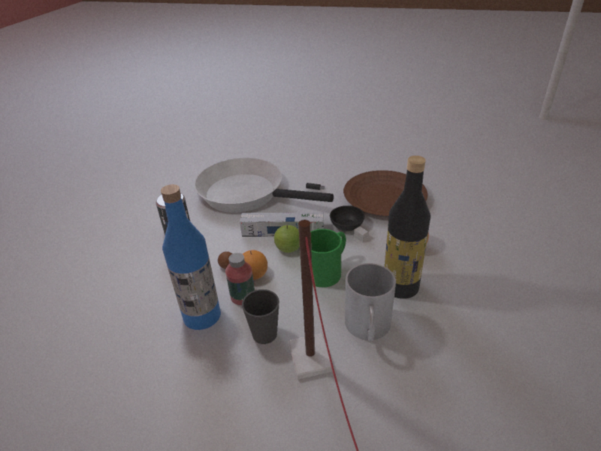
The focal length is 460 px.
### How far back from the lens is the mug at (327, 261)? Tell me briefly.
It's roughly 36.5 inches from the lens.

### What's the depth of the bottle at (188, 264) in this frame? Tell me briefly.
31.2 inches.

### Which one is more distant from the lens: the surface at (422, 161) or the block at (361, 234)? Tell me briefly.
It's the block at (361, 234).

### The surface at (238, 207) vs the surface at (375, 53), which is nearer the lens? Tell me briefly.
The surface at (238, 207) is nearer.

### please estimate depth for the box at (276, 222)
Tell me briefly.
Maybe 42.8 inches.

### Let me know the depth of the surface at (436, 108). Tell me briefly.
66.0 inches or so.

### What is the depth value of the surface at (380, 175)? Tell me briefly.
The camera is 50.9 inches from the surface at (380, 175).

